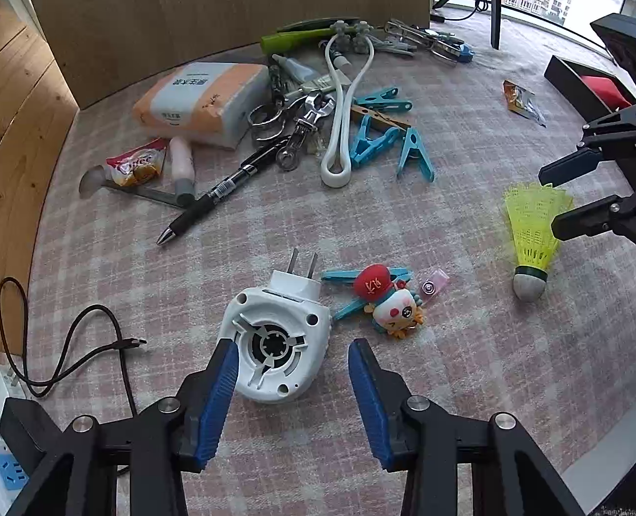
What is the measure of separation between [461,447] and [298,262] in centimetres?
15.5

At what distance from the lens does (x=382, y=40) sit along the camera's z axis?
0.32m

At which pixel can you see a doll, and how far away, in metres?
(390,302), 0.166 metres

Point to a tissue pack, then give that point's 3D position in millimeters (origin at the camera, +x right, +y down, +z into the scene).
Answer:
[201, 101], at (-92, -128, 207)

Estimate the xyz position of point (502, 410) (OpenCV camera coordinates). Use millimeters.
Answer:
(125, 99, 155)

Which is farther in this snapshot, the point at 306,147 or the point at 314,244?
the point at 306,147

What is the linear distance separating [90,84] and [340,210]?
40.3cm

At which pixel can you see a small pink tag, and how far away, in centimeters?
(434, 284), 19.0 centimeters

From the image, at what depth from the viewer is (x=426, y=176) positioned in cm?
22.6

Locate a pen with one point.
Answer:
(220, 192)

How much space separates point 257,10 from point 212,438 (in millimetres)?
438

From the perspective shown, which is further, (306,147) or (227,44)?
(227,44)

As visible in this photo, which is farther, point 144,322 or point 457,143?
point 457,143

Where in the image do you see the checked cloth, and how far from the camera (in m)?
[471,376], 0.166 m

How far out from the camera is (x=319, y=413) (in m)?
0.16

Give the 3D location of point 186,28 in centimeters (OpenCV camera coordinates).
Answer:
(-16.3, -30.3, 28.2)

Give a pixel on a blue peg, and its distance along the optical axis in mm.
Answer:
[348,275], 184 mm

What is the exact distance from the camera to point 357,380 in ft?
0.33

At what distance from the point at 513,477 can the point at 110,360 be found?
9.29 inches

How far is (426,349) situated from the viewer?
0.575 ft

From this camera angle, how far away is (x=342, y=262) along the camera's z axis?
0.20m

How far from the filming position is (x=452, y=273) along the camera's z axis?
0.640 ft

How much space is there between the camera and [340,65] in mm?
279
